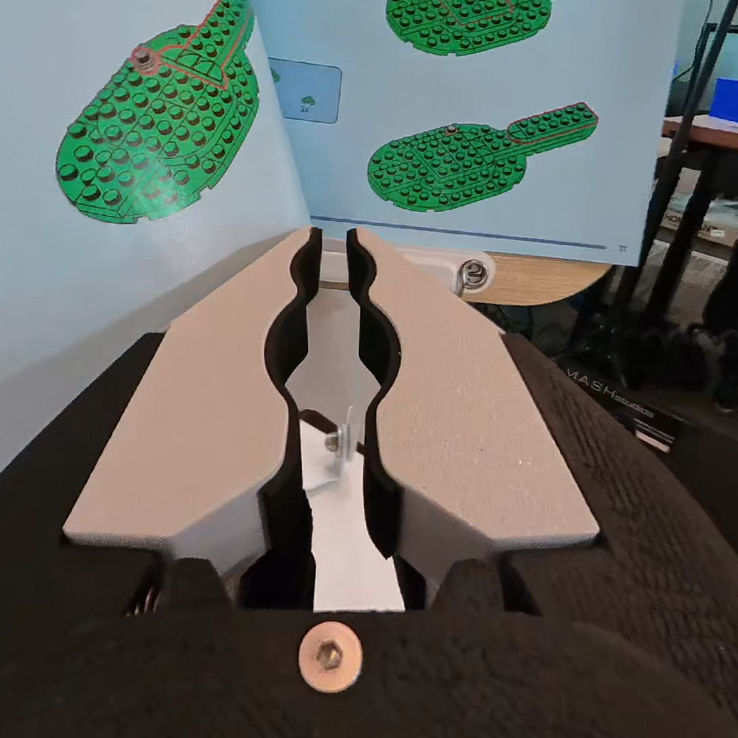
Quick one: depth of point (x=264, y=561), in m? ~0.276 m
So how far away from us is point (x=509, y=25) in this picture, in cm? ~19.2 cm
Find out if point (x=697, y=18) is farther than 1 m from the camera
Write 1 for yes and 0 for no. 1
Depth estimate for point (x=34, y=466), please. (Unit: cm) ~7.3 cm
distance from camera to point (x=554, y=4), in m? ~0.193 m
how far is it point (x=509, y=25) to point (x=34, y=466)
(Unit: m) ~0.212 m
